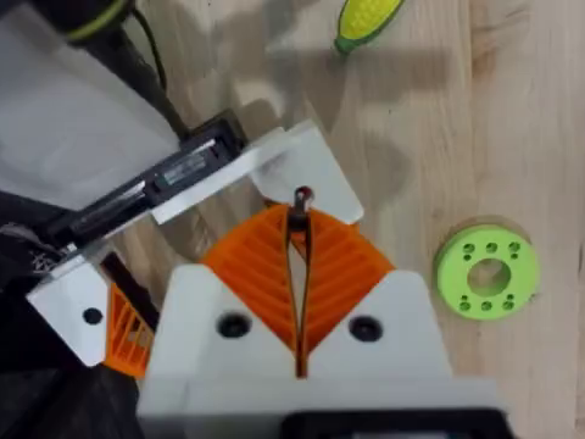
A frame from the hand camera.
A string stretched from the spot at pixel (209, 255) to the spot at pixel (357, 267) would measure 56 mm.
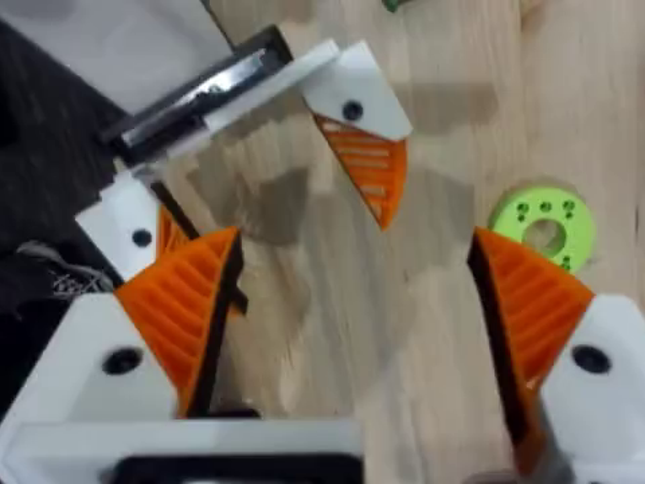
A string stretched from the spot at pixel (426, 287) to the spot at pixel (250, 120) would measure 222 mm.
